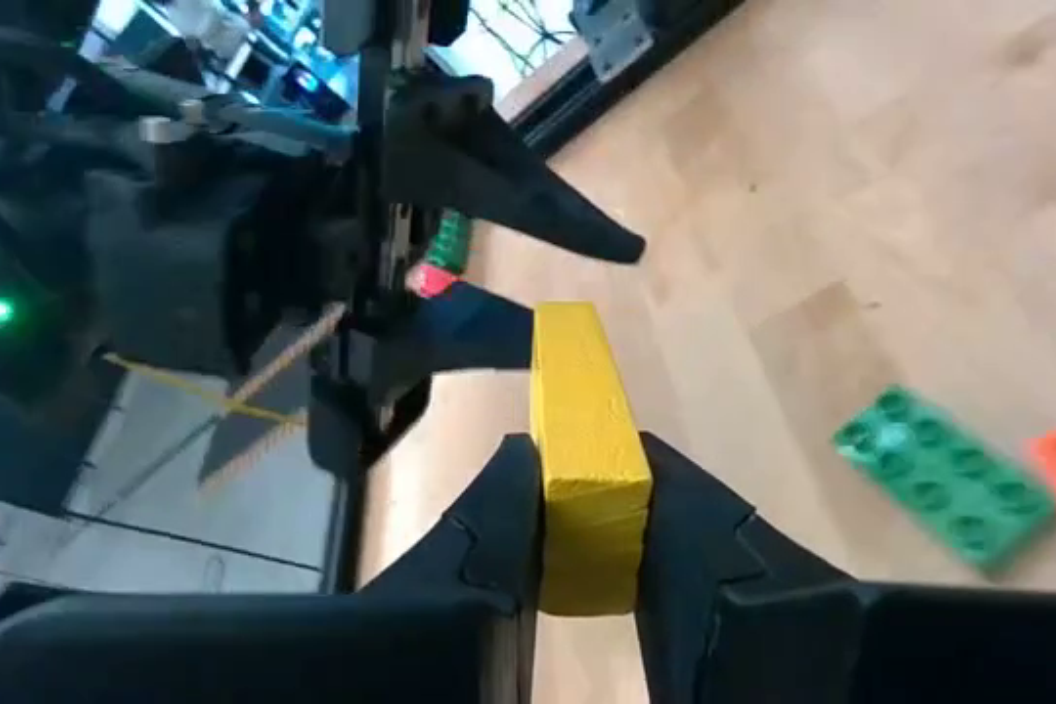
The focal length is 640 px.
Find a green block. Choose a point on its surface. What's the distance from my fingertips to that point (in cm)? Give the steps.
Where the fingertips would meet: at (578, 469), depth: about 11.0 cm
Green block: at (965, 487), depth: about 20.2 cm
Ahead = object depth - fingertip depth = 20.2 - 11.0 = 9.2 cm
Right of the fingertips: about 13.3 cm
Down from the fingertips: about 2.3 cm
Distance = sqrt(ahead^2 + right^2 + down^2) = sqrt(9.2^2 + 13.3^2 + 2.3^2) = 16.3 cm
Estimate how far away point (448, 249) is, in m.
0.548
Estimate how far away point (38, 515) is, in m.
4.313
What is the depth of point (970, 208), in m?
0.267
